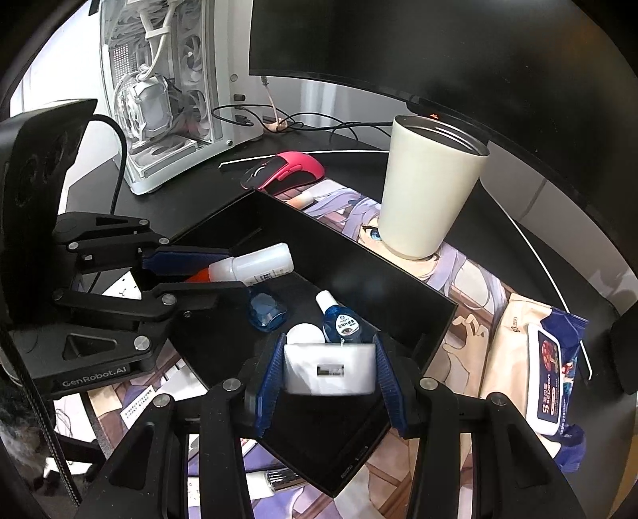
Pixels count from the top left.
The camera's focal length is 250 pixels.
Of the cream tumbler near (427, 192) or the white cap near (305, 333), which one would someone be wrong to call the one on the left in this photo? The cream tumbler
If the camera swivels sideways, in which direction, left or right, does the white PC case near (160, 100) get centred before it is lost? Left
If you crop this photo from the top edge downward, is the white charger near (330, 369) the last of the two to be cut away, compared with the cream tumbler near (427, 192)? Yes
After rotating the frame by 180°, which direction from the pink mouse near (287, 170), left or right, would you look to find the cream tumbler near (427, 192)? Left
